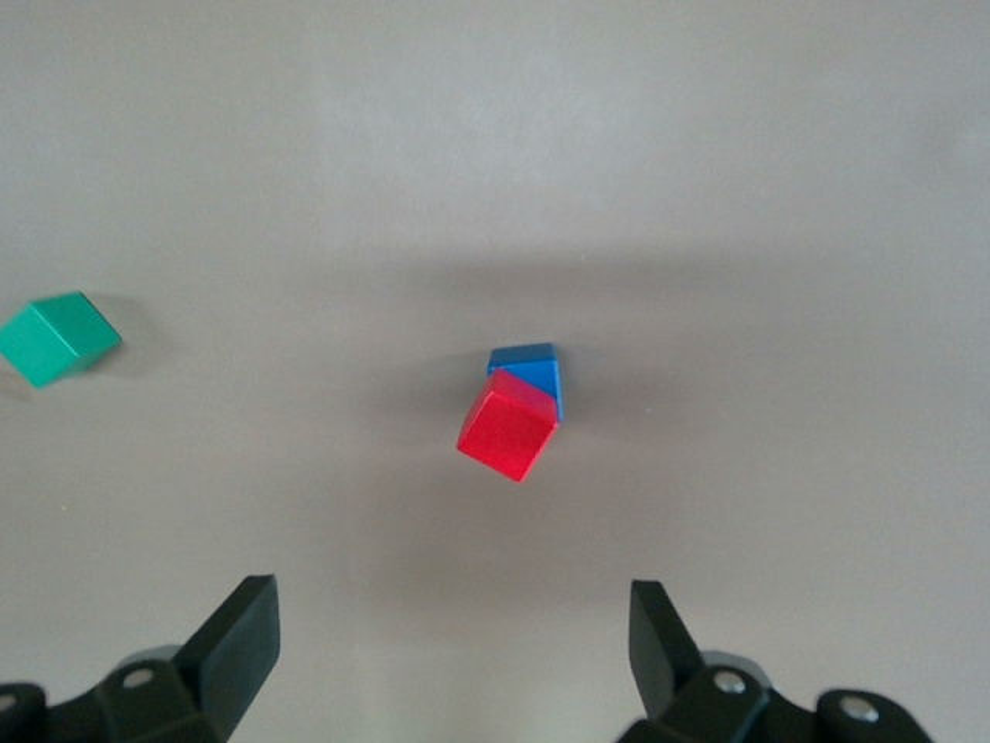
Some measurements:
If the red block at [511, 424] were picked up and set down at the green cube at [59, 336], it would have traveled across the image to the left.
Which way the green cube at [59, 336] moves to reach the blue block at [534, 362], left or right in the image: right.
